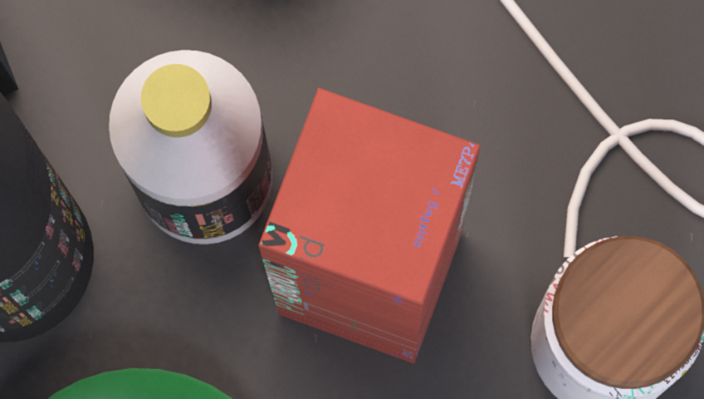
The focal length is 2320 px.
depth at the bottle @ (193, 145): 40 inches
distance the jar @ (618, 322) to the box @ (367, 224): 6 inches
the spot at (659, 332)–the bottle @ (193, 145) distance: 9 inches
